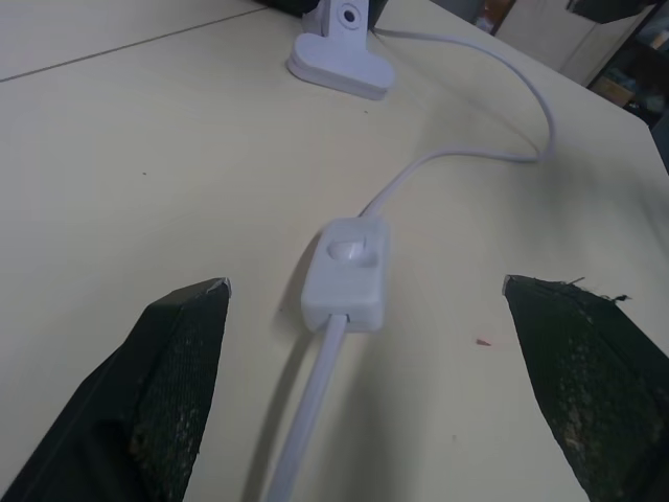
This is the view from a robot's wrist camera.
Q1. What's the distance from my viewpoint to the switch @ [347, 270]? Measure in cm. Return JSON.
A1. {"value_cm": 14.0}

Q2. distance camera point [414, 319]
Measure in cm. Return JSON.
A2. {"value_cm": 16.5}

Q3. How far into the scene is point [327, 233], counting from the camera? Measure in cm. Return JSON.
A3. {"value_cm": 16.0}

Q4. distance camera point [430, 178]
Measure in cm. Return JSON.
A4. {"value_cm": 24.0}

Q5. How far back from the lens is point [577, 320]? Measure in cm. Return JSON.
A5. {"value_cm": 7.5}

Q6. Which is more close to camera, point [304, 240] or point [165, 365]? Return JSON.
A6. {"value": "point [165, 365]"}

